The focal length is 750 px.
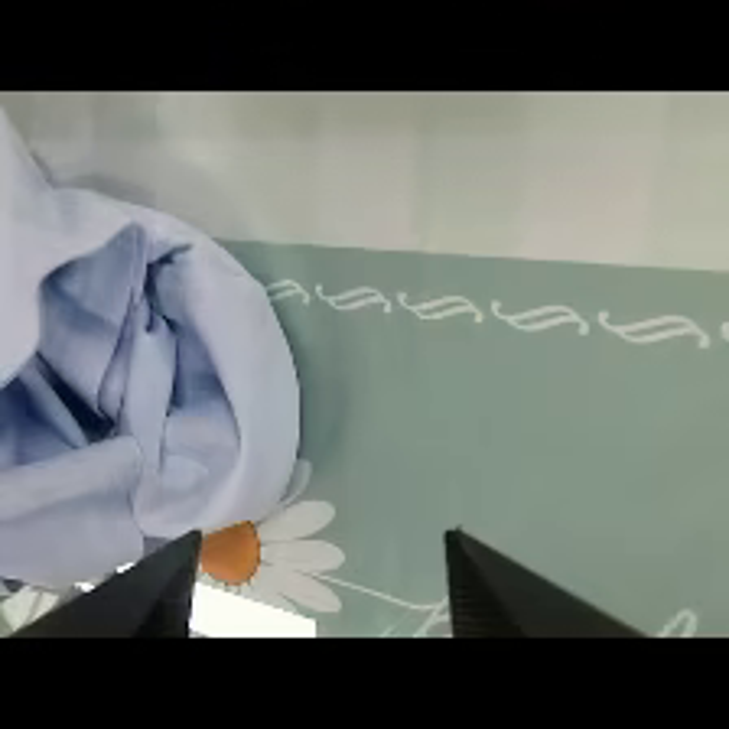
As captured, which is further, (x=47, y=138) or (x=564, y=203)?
(x=47, y=138)

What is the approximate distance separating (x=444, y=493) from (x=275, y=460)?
0.241 ft

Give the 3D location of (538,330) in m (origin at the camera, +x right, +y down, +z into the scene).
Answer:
(0.074, -0.025, 0.248)

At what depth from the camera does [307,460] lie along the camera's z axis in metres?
0.305

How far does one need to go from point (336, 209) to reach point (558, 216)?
8.2 cm

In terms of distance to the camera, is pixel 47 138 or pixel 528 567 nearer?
pixel 528 567

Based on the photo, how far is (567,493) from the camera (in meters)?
0.250

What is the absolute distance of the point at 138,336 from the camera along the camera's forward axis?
1.012 ft

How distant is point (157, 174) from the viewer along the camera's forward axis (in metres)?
0.322

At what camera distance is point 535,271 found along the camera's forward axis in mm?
246

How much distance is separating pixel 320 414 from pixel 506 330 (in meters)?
0.082

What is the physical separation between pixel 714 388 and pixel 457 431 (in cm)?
8.3

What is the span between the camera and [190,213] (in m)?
0.317

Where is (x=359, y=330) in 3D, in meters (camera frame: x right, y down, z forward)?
(0.017, -0.029, 0.283)

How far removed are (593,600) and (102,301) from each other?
0.220 m

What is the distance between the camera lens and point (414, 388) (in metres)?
0.275

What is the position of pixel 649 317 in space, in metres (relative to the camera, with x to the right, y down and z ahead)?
(0.102, -0.027, 0.230)

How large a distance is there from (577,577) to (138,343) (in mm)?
191

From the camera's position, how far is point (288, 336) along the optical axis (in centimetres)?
30.1

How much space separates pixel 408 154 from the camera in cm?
26.2
